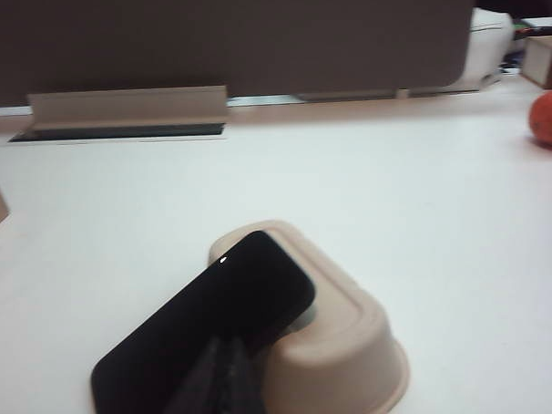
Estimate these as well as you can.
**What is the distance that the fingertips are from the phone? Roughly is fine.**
Around 183 millimetres, I'd say.

